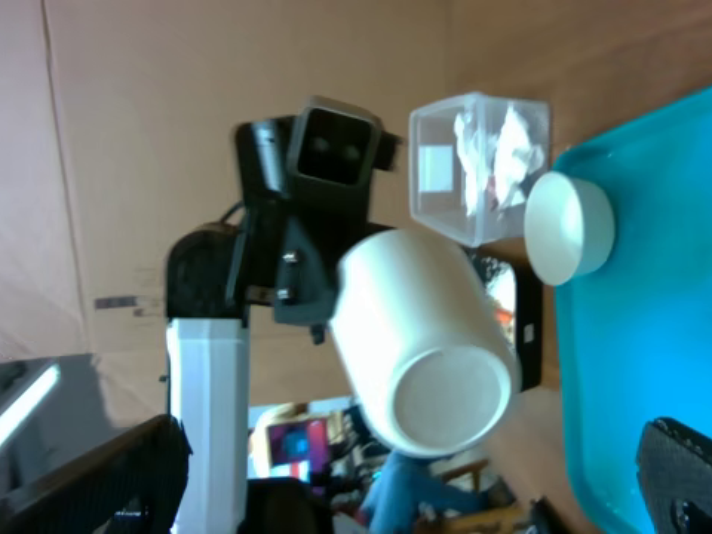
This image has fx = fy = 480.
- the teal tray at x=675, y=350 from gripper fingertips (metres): 0.39
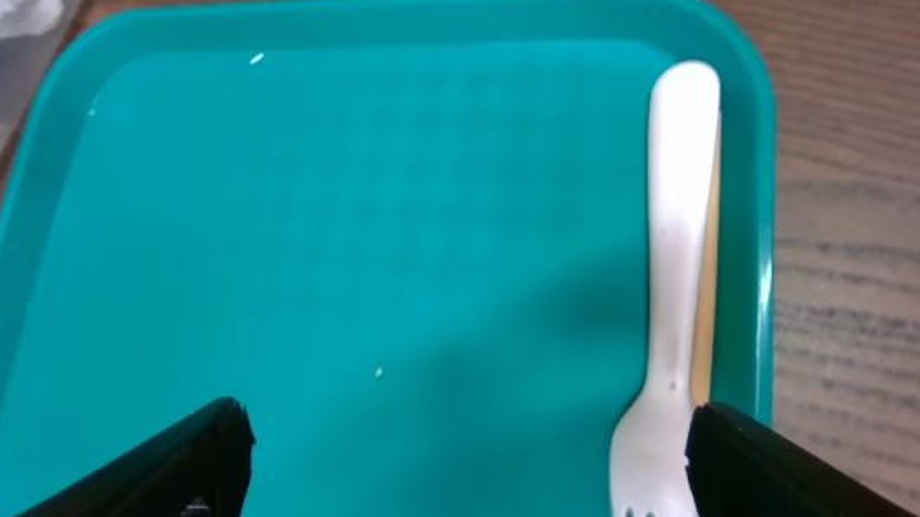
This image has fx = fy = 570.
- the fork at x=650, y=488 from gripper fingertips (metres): 0.08
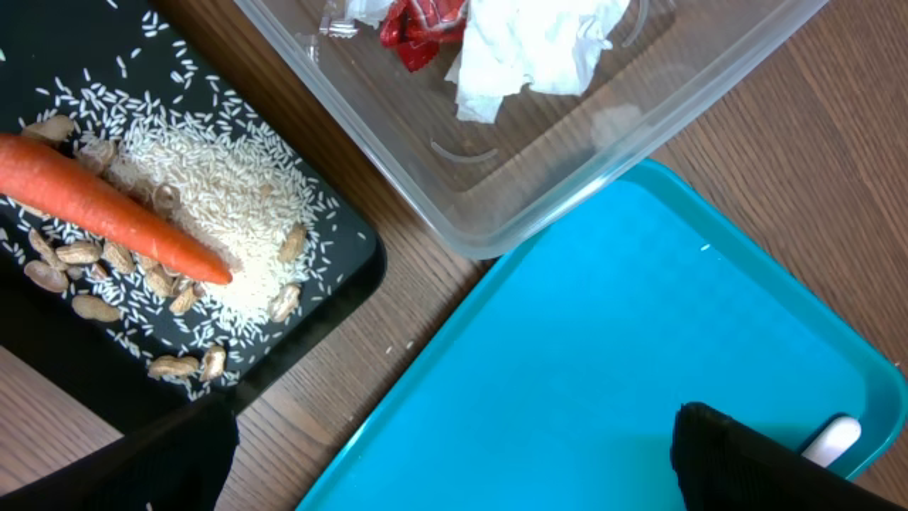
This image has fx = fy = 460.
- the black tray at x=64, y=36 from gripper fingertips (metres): 0.29
